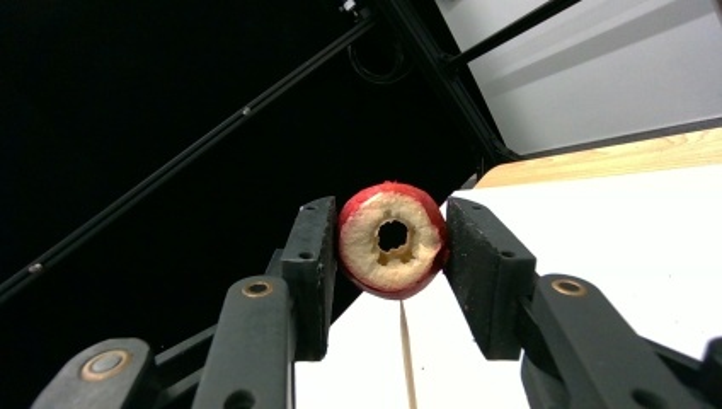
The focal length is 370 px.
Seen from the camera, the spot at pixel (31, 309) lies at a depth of 104.2 cm.
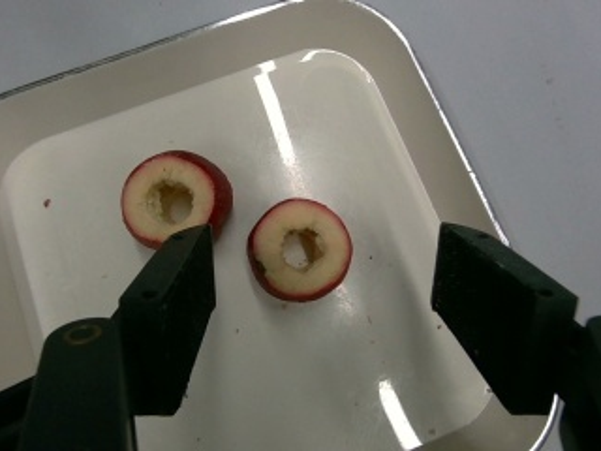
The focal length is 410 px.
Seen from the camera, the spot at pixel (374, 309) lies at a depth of 12.8 cm.
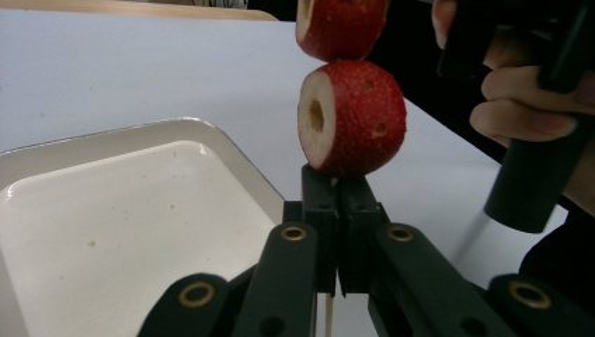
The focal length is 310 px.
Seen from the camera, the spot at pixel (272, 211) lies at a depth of 21.5 cm.
